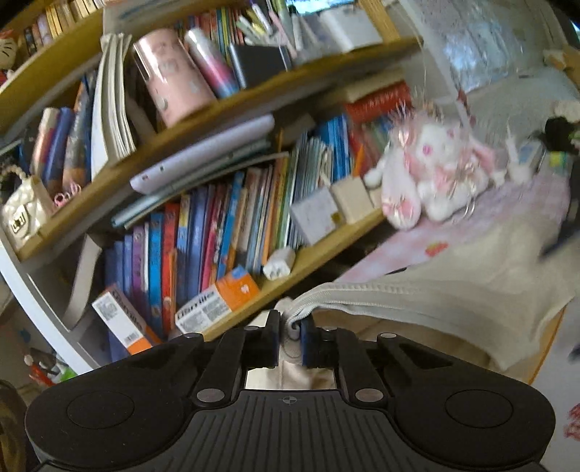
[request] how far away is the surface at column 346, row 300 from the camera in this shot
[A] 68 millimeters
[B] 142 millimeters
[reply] B
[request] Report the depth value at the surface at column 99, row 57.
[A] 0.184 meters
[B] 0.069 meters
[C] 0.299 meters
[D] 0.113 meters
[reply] C
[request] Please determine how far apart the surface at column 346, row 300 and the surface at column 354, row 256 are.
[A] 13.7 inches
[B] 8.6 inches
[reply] A
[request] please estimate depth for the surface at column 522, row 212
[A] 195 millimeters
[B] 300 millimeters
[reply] B
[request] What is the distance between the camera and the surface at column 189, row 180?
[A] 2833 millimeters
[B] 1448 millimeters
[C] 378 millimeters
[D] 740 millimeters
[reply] C
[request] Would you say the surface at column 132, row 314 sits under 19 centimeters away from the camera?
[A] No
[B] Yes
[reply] A
